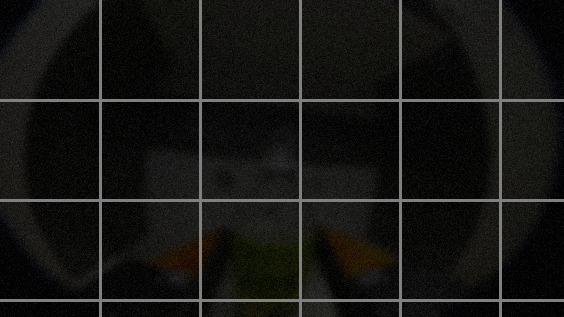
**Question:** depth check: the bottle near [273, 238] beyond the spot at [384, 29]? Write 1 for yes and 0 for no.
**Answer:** 0

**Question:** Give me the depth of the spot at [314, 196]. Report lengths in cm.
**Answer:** Its depth is about 36.4 cm.

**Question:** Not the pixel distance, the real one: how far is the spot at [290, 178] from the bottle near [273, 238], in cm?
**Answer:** About 4.9 cm, straight-line.

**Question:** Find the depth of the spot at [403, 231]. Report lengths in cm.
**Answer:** The depth is 28.3 cm.

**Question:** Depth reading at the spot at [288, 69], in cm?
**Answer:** Roughly 34.1 cm.

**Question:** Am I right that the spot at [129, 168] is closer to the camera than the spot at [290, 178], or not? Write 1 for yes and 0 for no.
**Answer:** 0

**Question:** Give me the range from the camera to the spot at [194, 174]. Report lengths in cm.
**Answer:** The depth is 31.5 cm.

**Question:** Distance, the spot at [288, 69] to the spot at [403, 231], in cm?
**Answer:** Looks like 41.6 cm.

